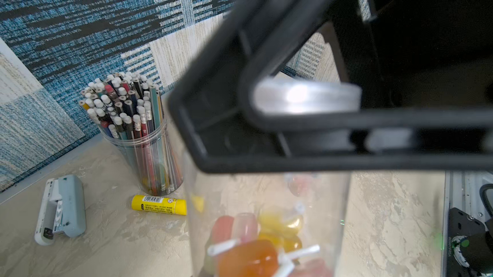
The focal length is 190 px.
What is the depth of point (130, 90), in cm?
22.7
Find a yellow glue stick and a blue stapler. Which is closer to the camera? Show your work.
Yellow glue stick: at (144, 203), depth: about 32.2 cm
Blue stapler: at (61, 217), depth: about 28.8 cm
Depths: 28.8 < 32.2
Answer: blue stapler
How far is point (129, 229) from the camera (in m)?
0.319
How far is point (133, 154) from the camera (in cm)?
25.8
